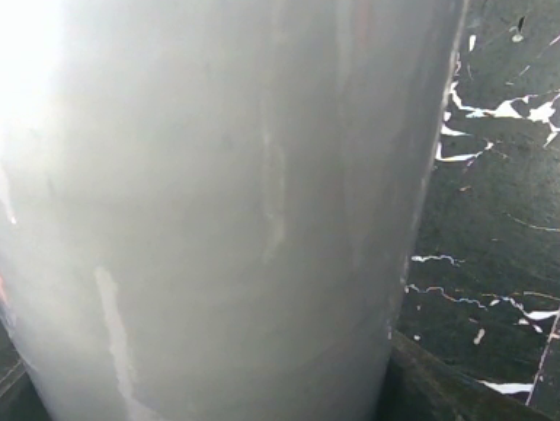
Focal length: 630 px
Operator: I'm checking: the tube at (207,159) further than 0.12 m from the camera? (yes/no)
Robot: no
Operator: Looking at this photo, what's the depth of pixel (137,60)? (Unit: metres) Tell me briefly.
Robot: It's 0.054 m away.
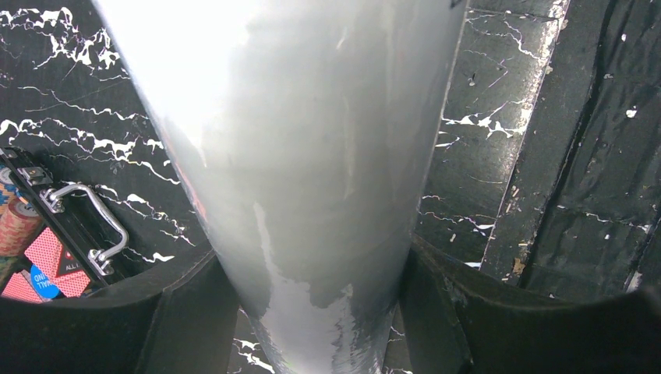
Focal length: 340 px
Operator: I'm checking: the tube at (311,156) further than 0.02 m from the camera? (yes/no)
Robot: yes
Operator: Looking at this photo, what's the depth of pixel (28,38)? (Unit: metres) Tell me briefly.
Robot: It's 0.410 m away.
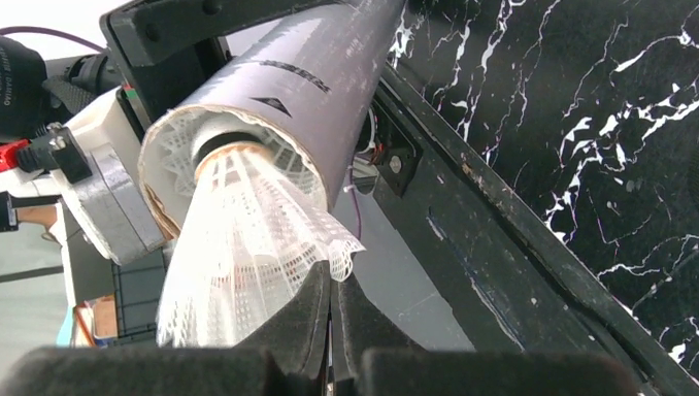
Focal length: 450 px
Operator: I'm checking: the shuttlecock at (250,237) further than 0.062 m from the camera? (yes/no)
Robot: yes
Operator: Looking at this photo, what's the depth of pixel (255,117)? (Unit: metres) Tell me briefly.
Robot: It's 0.127 m away.
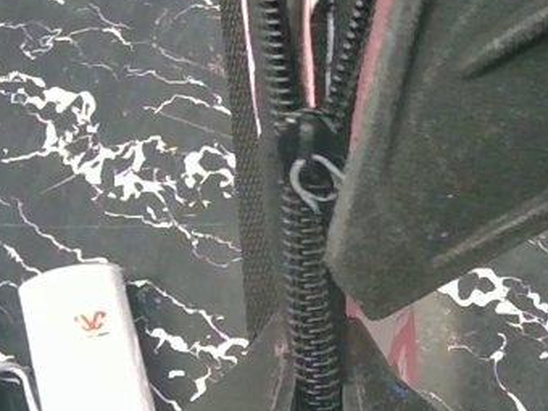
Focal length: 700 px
Operator: I'm checking: the slider at (310,165) further than 0.05 m from the camera? (yes/no)
Robot: yes
Operator: Looking at this photo, what's the depth of pixel (350,400)? (Unit: metres) Tell me briefly.
Robot: It's 0.094 m away.
